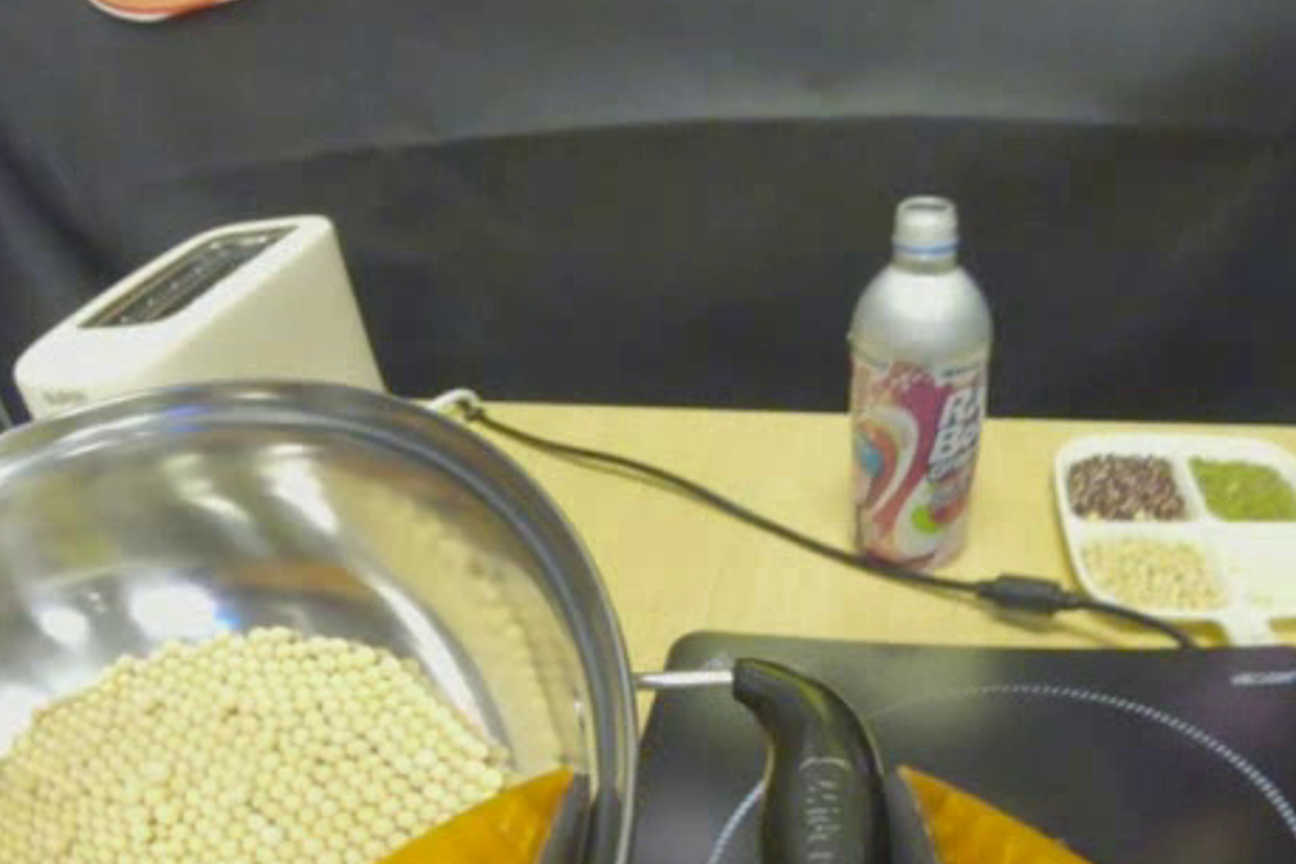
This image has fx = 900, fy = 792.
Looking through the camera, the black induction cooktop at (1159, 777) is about 0.266 m away.
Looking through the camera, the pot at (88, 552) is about 0.246 m away.
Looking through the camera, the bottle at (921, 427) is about 0.408 m away.
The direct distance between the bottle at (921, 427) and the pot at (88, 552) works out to 0.347 m.
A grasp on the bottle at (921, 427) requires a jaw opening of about 0.063 m.
